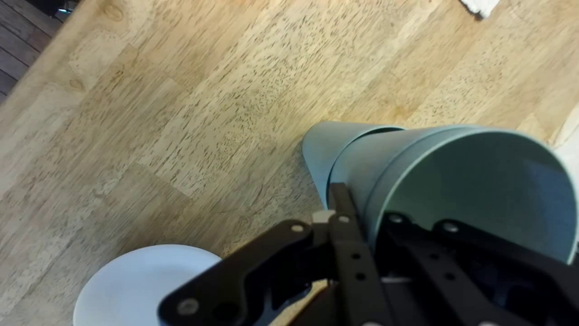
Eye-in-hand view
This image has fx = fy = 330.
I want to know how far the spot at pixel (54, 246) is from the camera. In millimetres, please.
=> 315 mm
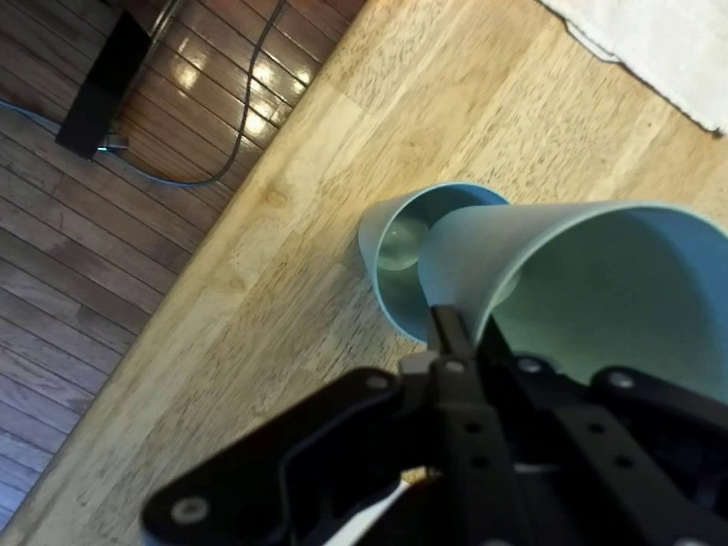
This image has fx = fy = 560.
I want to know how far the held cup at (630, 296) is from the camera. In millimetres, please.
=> 201 mm
